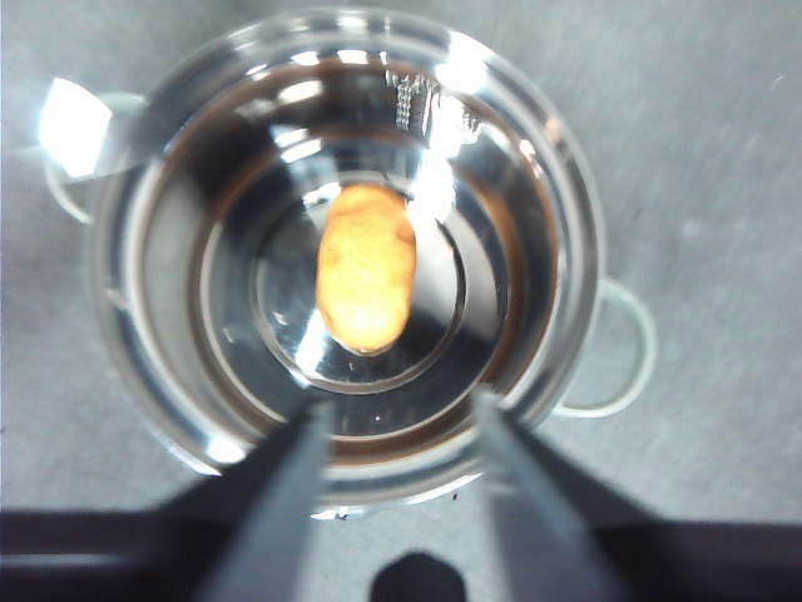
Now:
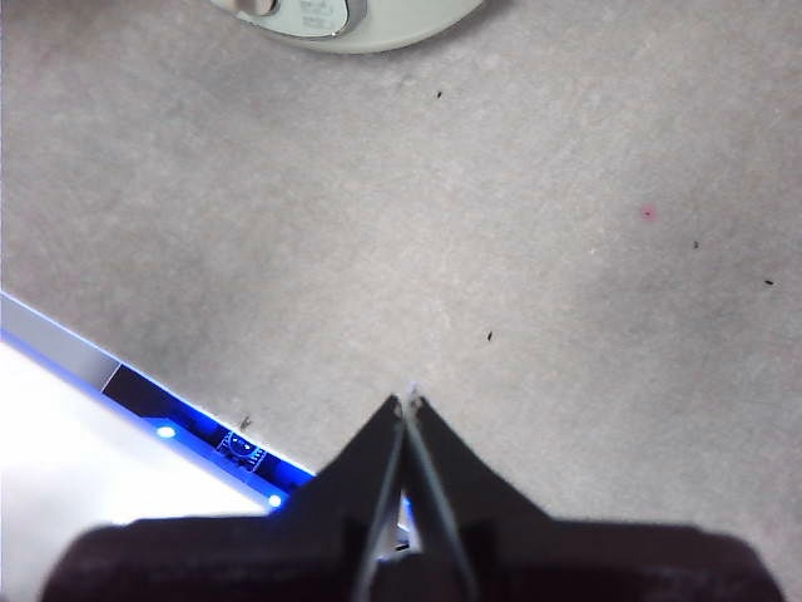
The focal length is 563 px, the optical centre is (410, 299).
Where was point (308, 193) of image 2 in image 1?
out of view
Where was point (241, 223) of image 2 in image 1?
out of view
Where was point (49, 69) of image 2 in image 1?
[56, 486]
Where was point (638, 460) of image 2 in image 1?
out of view
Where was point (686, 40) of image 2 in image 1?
[699, 427]
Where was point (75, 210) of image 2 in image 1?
out of view
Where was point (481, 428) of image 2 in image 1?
out of view
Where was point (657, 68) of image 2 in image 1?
[672, 459]
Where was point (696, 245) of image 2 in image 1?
out of view
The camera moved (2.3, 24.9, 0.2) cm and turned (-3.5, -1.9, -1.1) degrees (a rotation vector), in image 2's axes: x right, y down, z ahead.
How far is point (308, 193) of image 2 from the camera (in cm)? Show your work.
Same point in image 1: out of view, so can't triangulate
Depth ≈ 37.5 cm
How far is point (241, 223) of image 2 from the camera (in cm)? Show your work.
Same point in image 1: out of view, so can't triangulate
Depth ≈ 37.1 cm
